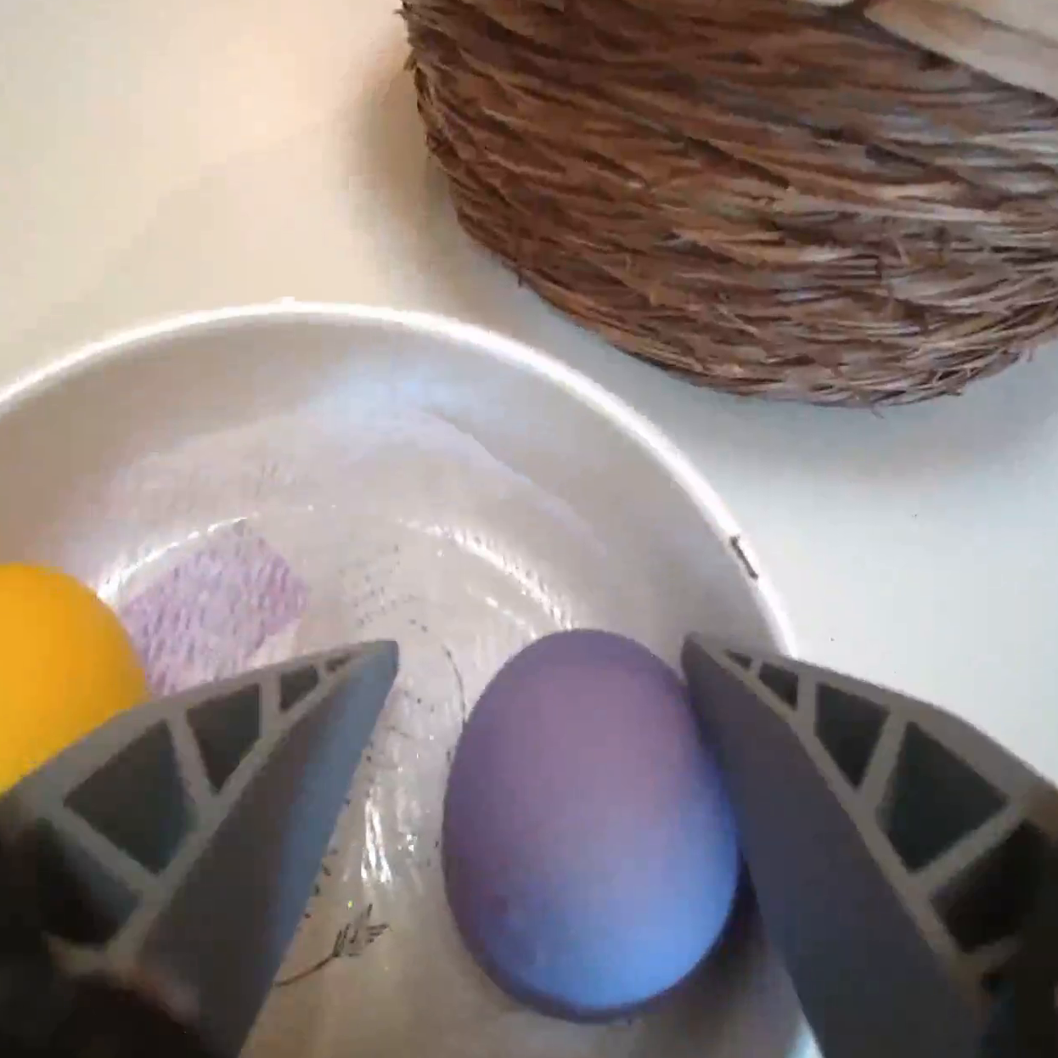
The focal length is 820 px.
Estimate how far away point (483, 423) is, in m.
0.139
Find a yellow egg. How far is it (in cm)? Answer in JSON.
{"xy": [7, 661], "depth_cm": 9.9}
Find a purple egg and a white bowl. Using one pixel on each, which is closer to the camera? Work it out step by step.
Purple egg: at (588, 830), depth ≈ 10.2 cm
White bowl: at (459, 497), depth ≈ 14.7 cm
Depths: 10.2 < 14.7
Answer: purple egg
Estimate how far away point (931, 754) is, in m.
0.082
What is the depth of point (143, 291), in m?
0.192
